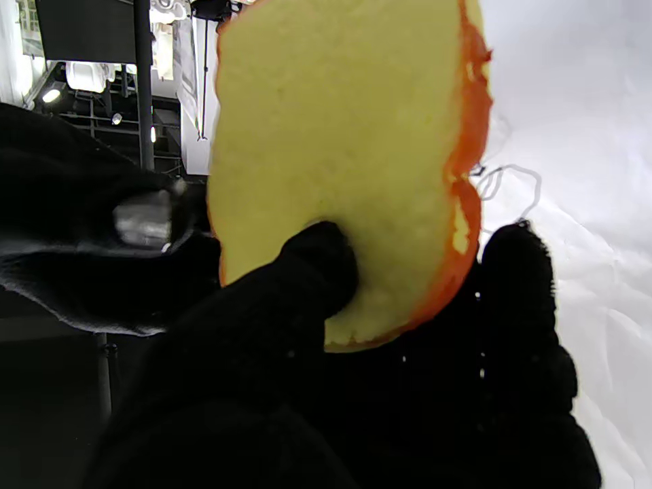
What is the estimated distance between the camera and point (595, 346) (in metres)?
0.631

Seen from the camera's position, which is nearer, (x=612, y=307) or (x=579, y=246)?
(x=612, y=307)

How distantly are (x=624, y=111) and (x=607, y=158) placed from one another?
76 millimetres

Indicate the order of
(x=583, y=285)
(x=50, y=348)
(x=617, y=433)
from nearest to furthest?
(x=617, y=433), (x=583, y=285), (x=50, y=348)

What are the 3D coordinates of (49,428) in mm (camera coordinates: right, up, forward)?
(-1908, -1282, 2679)

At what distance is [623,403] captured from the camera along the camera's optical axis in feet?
1.854

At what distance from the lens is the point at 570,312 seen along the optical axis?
684mm

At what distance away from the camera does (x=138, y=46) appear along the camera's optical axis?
1.111 m

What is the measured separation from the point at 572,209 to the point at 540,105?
0.666ft

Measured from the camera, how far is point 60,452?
2.588 metres

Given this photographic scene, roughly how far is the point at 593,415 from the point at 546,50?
25.84 inches

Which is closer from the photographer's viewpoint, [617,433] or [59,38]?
[617,433]

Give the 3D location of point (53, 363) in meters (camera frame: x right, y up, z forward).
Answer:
(-2.093, -0.926, 3.012)

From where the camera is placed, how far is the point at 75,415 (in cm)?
278.7

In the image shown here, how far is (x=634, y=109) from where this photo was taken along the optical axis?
1.837 ft

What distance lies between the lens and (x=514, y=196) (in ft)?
2.395

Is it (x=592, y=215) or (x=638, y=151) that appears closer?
(x=638, y=151)

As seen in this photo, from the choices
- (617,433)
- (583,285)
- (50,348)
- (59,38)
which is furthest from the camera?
(50,348)

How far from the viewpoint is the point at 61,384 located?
292.2 centimetres

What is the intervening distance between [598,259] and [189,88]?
3629 mm

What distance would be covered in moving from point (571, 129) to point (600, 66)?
0.102m

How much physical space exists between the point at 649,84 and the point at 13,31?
6231 mm

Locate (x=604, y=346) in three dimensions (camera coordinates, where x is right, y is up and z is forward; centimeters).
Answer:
(50.4, -18.3, 61.9)
